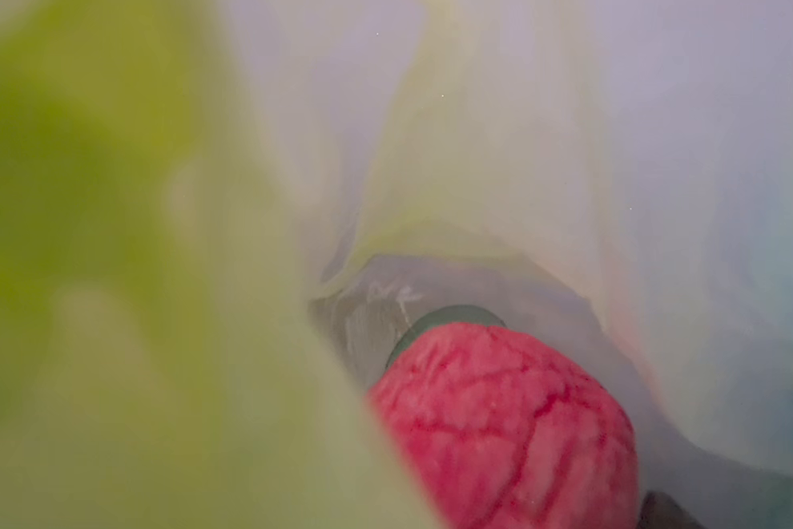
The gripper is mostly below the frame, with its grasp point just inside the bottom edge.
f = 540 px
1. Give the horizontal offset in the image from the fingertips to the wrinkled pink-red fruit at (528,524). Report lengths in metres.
right 0.030 m
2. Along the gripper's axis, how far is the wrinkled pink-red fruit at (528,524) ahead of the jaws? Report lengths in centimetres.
0.9 cm
